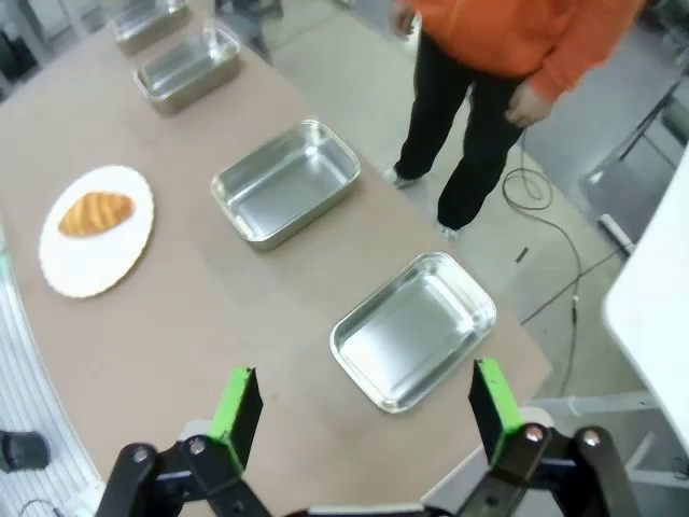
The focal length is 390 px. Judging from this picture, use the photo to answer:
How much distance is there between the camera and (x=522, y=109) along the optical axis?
28.50 inches

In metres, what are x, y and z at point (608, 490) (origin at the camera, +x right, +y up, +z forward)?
(0.060, -0.051, 0.062)

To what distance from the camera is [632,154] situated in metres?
1.76

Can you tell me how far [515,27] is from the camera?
55.3 cm

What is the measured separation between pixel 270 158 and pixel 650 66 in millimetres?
3401

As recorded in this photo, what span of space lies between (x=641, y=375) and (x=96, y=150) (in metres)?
1.02

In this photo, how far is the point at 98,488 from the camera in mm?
505

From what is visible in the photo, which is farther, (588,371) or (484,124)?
(588,371)

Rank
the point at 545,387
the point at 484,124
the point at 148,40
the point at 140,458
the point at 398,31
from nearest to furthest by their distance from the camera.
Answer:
the point at 140,458 → the point at 148,40 → the point at 398,31 → the point at 484,124 → the point at 545,387

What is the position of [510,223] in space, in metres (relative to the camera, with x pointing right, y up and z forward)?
(0.721, 0.189, 1.579)

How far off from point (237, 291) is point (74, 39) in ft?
9.99

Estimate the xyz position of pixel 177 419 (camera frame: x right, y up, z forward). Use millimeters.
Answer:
(-217, -197, 443)

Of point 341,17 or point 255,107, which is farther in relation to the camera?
point 341,17

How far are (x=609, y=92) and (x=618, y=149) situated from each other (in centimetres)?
53.3

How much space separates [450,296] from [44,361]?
0.61m

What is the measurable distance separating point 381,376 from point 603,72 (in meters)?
2.76

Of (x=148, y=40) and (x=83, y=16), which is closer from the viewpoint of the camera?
(x=148, y=40)

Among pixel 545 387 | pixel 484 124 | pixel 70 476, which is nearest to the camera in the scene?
pixel 70 476

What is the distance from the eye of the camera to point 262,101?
617 millimetres

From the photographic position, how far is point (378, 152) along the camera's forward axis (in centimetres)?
168.8

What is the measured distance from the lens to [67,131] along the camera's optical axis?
601 millimetres

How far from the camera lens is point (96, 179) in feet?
1.80

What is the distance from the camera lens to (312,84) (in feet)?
6.00
